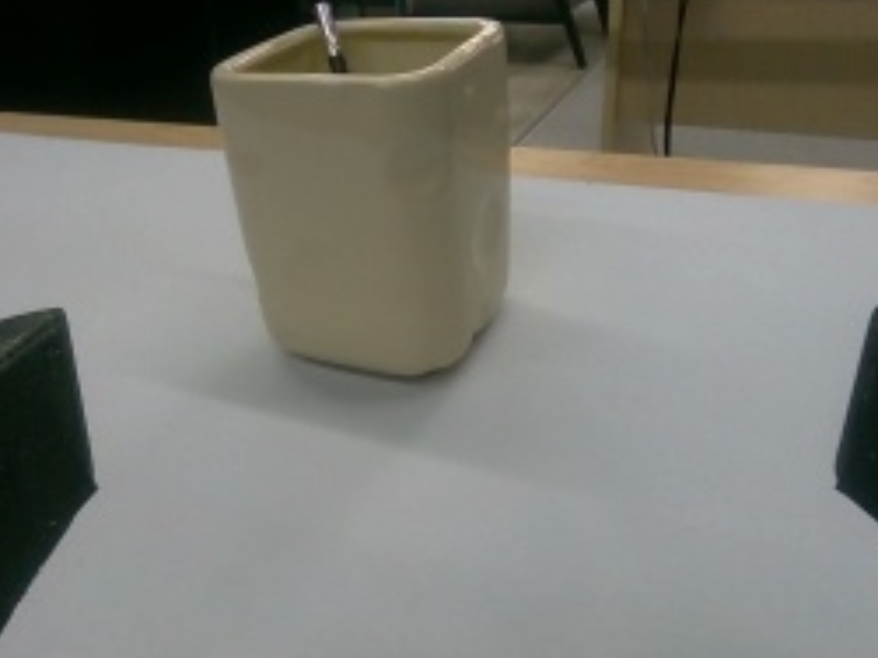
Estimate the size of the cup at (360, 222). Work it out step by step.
Real span ≈ 13.0 cm
Endpoints: (360, 19), (360, 369)
Span in pixels = 369 - 19 = 350 px
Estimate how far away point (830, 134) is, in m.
1.367
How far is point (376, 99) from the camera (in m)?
0.215
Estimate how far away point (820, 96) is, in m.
1.347
